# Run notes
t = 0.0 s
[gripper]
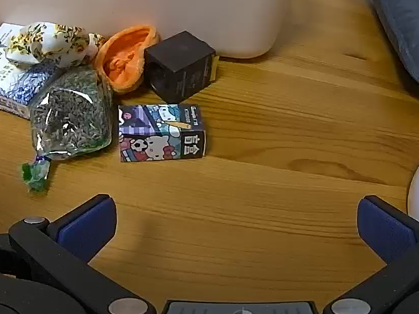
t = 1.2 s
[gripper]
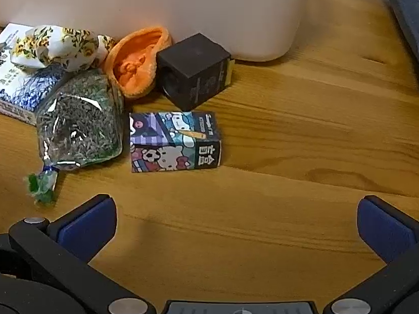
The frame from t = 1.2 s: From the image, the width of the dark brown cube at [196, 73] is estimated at 50 millimetres.
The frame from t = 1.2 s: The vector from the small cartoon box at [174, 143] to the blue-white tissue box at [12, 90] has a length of 112 millimetres.
